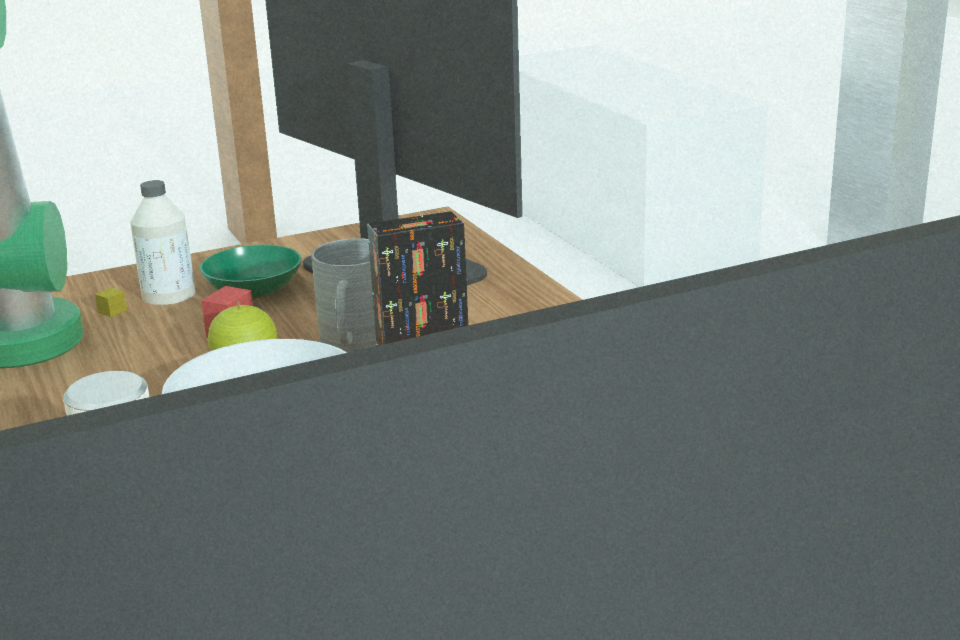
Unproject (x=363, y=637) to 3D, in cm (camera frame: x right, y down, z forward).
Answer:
(-6.7, 18.3, 71.5)

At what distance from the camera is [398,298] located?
123.5 centimetres

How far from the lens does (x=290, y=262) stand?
64.37 inches

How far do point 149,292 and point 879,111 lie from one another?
2132 millimetres

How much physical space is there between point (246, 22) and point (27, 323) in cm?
200.4

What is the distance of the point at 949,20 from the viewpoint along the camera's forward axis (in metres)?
6.14

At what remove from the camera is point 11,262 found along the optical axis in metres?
1.39

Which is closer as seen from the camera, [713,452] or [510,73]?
[713,452]

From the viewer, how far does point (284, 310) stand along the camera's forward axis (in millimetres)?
1551

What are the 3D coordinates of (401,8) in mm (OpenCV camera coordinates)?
(-93, -369, 1469)

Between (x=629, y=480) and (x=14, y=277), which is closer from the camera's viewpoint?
(x=629, y=480)

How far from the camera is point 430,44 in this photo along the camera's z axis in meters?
1.45

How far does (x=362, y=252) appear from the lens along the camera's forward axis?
1.46 meters

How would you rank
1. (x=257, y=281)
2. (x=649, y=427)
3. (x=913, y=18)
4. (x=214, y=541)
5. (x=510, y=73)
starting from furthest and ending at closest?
(x=913, y=18) > (x=257, y=281) > (x=510, y=73) > (x=649, y=427) > (x=214, y=541)

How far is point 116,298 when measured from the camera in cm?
155.1

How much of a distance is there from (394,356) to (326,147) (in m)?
1.08

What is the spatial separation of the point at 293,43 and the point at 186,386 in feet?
1.98
